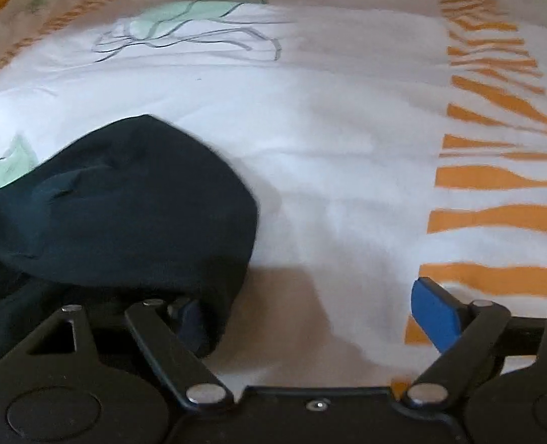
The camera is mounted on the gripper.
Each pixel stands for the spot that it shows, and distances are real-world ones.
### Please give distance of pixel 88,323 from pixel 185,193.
12 centimeters

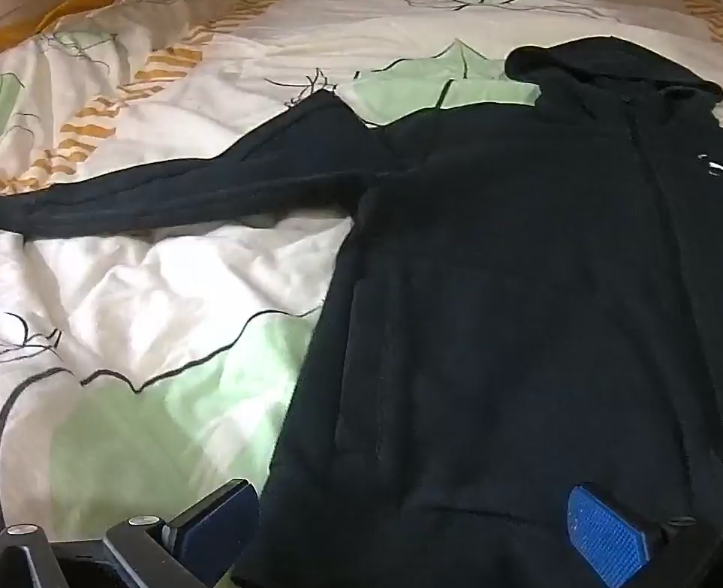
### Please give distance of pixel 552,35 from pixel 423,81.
24 centimeters

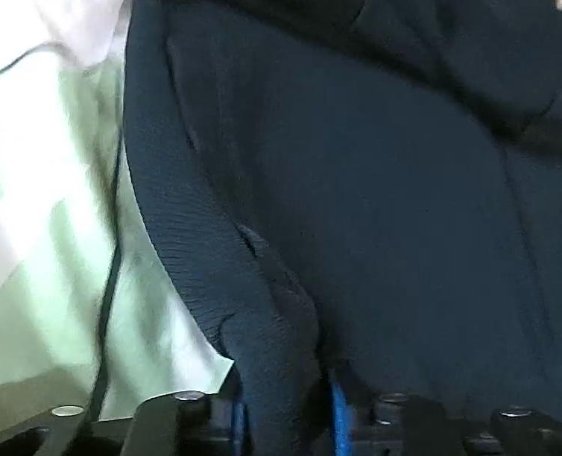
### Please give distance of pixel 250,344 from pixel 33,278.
7 centimeters

